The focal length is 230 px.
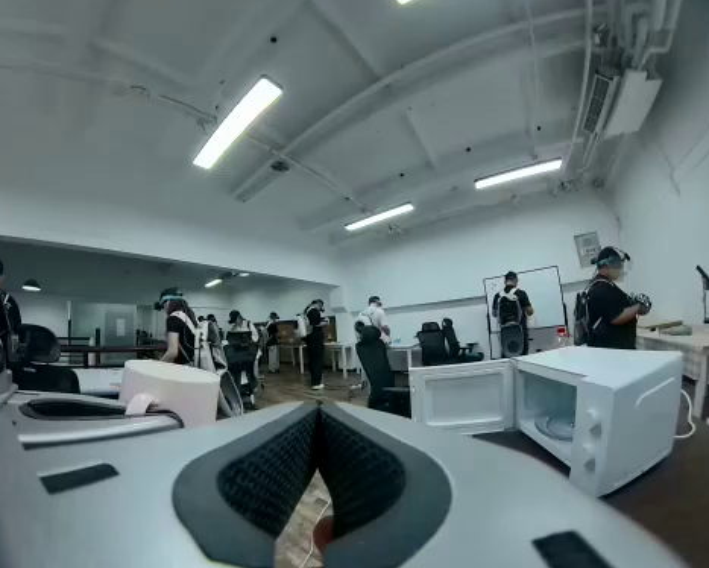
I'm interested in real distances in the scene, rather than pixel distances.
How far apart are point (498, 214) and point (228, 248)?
478.6cm

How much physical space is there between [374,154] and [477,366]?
3261mm

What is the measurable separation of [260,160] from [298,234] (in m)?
1.892

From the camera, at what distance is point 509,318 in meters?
2.986

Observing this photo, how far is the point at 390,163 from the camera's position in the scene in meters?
3.353

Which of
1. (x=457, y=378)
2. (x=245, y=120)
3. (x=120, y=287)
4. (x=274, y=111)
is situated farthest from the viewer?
(x=120, y=287)

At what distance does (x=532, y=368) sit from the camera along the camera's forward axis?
59.0cm

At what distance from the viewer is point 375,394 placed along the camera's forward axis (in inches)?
78.84

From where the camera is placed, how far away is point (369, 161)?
3.295 meters

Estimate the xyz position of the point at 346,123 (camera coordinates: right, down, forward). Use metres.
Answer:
(-0.046, -1.890, 2.424)

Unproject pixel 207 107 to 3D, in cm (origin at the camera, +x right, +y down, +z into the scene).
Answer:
(-154.0, -197.6, 185.2)

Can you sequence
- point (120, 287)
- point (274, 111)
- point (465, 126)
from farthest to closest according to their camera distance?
point (120, 287)
point (465, 126)
point (274, 111)

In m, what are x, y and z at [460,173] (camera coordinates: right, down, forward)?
(1.653, -1.675, 3.259)

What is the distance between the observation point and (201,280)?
15.549ft

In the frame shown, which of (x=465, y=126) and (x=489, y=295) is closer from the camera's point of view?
(x=465, y=126)

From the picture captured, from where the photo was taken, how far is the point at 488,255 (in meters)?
4.045

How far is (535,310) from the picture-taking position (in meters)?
3.205

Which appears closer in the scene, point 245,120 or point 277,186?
point 245,120

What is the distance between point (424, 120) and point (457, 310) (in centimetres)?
326.8

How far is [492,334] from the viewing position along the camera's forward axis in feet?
11.761

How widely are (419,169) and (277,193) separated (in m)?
2.429

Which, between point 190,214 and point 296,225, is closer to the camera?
point 190,214

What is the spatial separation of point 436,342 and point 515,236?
240.1 centimetres
